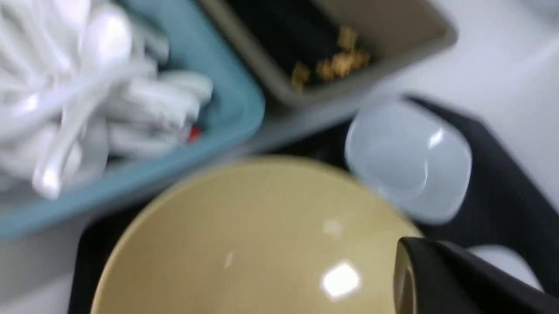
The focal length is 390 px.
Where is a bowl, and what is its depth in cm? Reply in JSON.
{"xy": [267, 238], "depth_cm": 30.5}
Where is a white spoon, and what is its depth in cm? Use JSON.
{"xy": [105, 51], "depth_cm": 25.9}
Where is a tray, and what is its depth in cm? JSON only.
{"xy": [232, 117], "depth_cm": 27.4}
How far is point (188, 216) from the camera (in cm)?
25.7
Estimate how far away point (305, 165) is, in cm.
27.8
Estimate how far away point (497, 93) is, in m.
0.481
